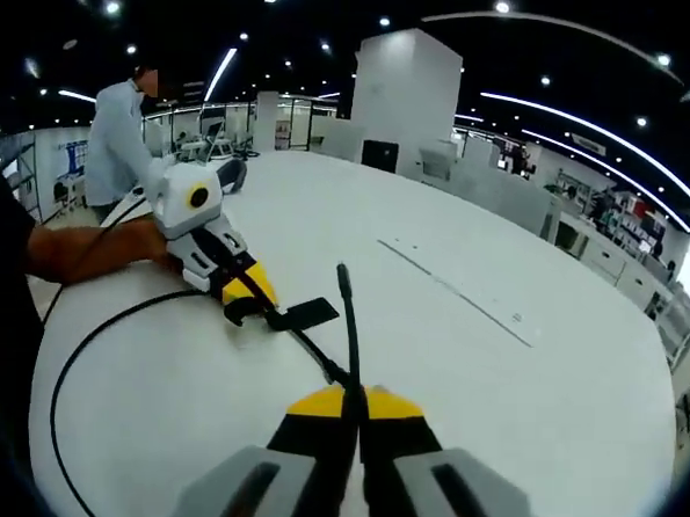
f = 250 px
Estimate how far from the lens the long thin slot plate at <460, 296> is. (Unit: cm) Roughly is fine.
approx. 30 centimetres
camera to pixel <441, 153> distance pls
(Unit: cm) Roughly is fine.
approx. 225 centimetres
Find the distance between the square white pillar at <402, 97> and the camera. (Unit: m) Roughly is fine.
approx. 2.30 metres
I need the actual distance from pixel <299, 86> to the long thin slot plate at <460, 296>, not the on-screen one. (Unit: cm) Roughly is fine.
approx. 679 centimetres
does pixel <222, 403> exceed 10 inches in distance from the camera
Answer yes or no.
no
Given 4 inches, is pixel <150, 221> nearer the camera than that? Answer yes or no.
no
